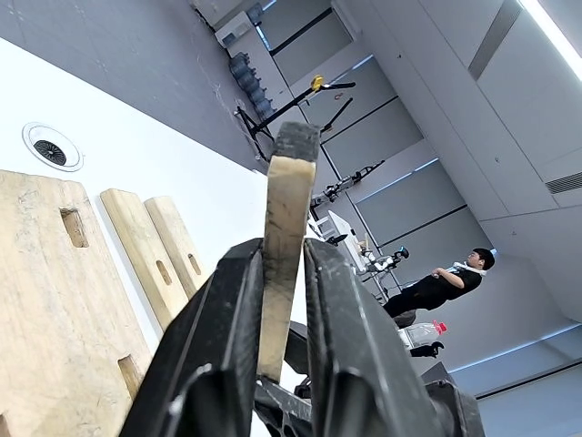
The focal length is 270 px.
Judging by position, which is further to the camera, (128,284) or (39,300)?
(128,284)

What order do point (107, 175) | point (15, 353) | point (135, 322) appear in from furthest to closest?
point (107, 175) → point (135, 322) → point (15, 353)

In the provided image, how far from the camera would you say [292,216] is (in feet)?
0.279

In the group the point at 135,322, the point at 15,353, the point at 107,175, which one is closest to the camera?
the point at 15,353

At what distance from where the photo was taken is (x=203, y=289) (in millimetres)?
69

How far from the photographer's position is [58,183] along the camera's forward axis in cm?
24.7

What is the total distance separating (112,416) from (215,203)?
0.413 meters

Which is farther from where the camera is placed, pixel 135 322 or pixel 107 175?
pixel 107 175

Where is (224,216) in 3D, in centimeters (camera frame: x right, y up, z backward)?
(-14.1, 3.5, -56.8)

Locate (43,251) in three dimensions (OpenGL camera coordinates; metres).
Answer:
(-0.188, -0.014, -0.208)

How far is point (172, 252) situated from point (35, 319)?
183 mm

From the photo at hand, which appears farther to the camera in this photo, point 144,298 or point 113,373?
point 144,298

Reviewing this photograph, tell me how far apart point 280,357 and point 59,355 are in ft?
0.548

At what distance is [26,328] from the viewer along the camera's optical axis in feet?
0.579

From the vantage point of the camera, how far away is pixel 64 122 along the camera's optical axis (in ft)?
1.039

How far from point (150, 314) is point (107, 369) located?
3.62 inches

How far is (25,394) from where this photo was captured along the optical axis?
0.523ft

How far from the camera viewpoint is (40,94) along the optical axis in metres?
0.304

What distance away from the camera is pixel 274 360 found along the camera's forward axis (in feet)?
0.405

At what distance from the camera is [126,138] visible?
0.404 meters

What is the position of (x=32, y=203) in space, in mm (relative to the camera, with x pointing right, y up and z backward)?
(-206, 24, -217)

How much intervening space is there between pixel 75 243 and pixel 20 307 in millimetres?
75

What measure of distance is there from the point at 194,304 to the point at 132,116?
493 mm
